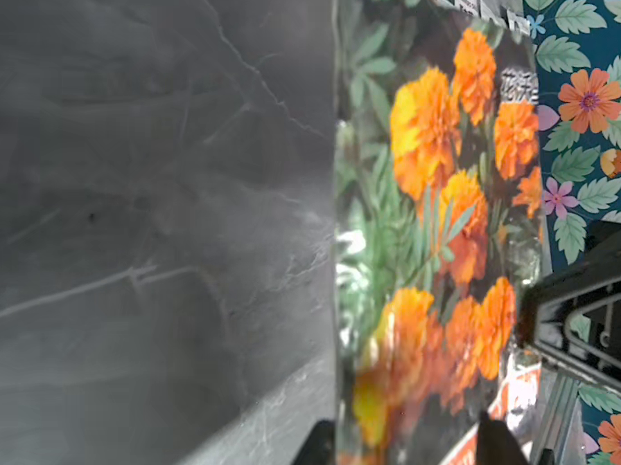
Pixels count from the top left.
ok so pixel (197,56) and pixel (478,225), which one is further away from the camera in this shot pixel (197,56)
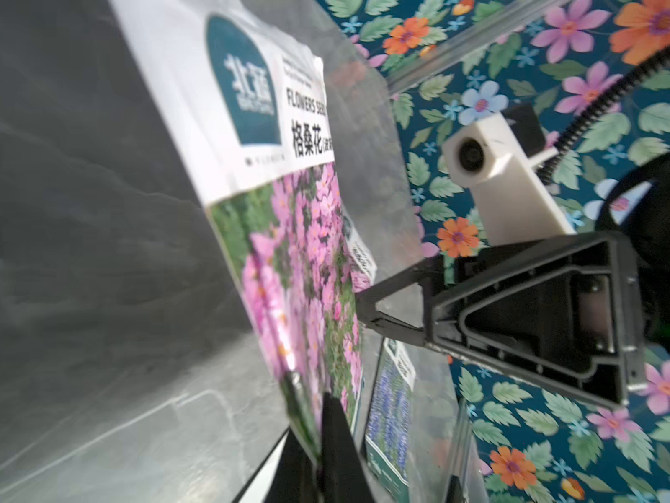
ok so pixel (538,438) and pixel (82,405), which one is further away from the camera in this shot pixel (538,438)
